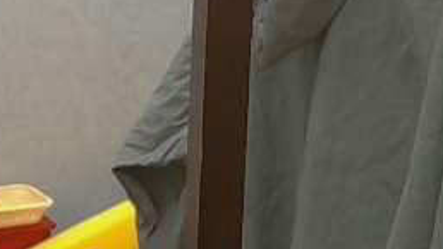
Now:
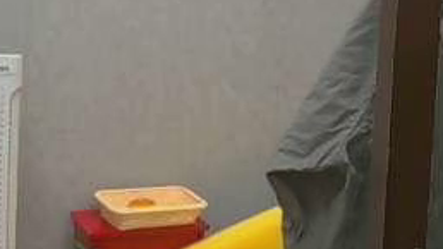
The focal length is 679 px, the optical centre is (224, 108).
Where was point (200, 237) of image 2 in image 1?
[46, 237]
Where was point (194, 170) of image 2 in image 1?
[40, 167]
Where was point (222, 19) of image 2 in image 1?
[66, 10]
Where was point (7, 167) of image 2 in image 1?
out of view
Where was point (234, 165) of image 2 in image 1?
[82, 161]
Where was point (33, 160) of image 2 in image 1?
out of view
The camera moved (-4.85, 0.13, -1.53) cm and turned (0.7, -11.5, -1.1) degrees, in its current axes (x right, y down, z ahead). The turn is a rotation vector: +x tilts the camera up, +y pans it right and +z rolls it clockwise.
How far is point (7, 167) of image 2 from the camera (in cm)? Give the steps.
In image 1: out of view, so can't triangulate
Estimated depth ≈ 151.9 cm
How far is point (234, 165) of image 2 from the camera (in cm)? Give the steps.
In image 1: (82, 161)
Lens distortion: small
With the camera's turn undone = (82, 161) rotated by (-0.7, 11.5, 1.1) degrees = (219, 167)
Parallax in x = 219 − 234 = -15 px
Pixels from centre = 219 − 224 = -5 px
Depth = (focal length × move right − pixels from centre × move ahead) / parallax = (679 × (-4.85) − (-5) × (-1.53)) / (-15) = (-3293.15 − 7.65) / (-15) = -3300.8 / (-15) = 220.1 cm
